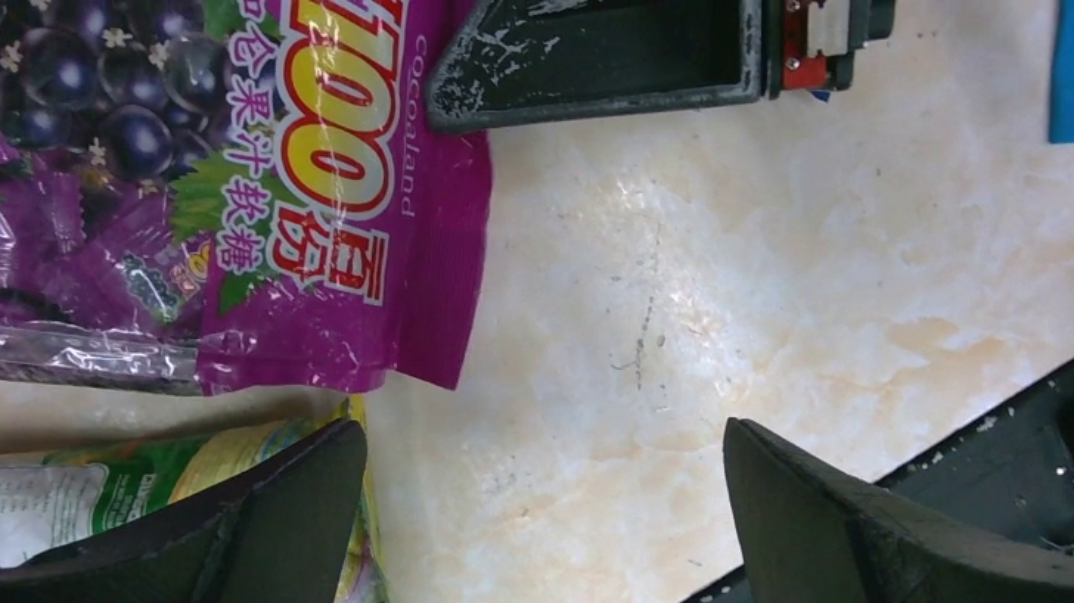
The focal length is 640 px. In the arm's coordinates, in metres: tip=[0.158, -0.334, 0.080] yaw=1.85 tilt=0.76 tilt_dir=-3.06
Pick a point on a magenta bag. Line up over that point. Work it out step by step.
Magenta bag: at (195, 207)
Spot straight below the gripper: (507, 387)
Gap right in the image ≈ -0.075 m
Gap up in the image ≈ 0.053 m
Image right, in the arm's axes = (cos(yaw), sin(yaw)) = (cos(1.85), sin(1.85)) = (-0.276, 0.961)
Image up, in the arm's axes = (-sin(yaw), cos(yaw)) = (-0.961, -0.276)
Move = gap right × image right + gap up × image up = -0.075 × (-0.276, 0.961) + 0.053 × (-0.961, -0.276) = (-0.030, -0.087) m
Target = tip + move = (0.158, -0.334) + (-0.030, -0.087) = (0.128, -0.421) m
Distance to move = √((-0.030)² + (-0.087)²) = 0.092 m
Lined up before moving (within 0.02 m)? 0.092 ≥ 0.02, so no
